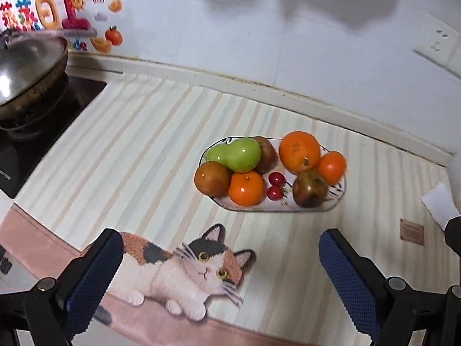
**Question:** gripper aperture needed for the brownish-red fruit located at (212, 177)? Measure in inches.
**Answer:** 2.2 in

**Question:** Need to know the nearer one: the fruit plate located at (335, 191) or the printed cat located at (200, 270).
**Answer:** the printed cat

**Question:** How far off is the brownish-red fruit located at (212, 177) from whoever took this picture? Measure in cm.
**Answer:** 38.0 cm

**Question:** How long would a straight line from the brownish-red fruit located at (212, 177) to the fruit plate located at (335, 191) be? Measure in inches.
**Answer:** 9.3 in

